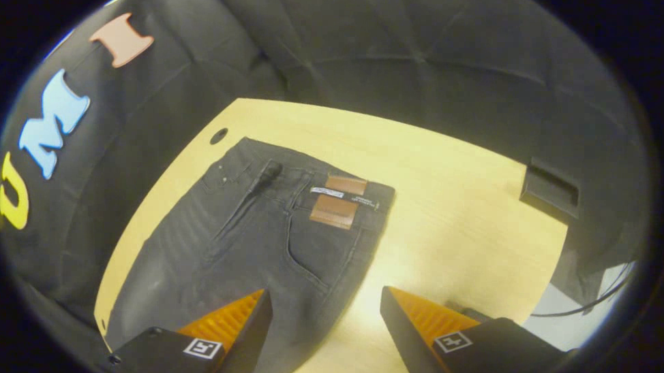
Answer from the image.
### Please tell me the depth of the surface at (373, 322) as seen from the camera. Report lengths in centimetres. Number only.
14.6

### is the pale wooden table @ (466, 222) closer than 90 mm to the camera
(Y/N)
N

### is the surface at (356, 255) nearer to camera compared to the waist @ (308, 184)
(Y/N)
Y

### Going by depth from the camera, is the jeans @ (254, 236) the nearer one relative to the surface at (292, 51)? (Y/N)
Y

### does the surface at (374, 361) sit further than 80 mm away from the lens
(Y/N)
Y

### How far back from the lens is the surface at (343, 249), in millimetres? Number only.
183

